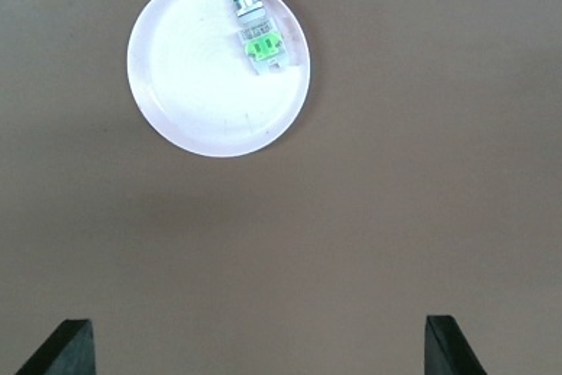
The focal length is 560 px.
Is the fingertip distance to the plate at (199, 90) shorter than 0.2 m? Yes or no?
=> No.
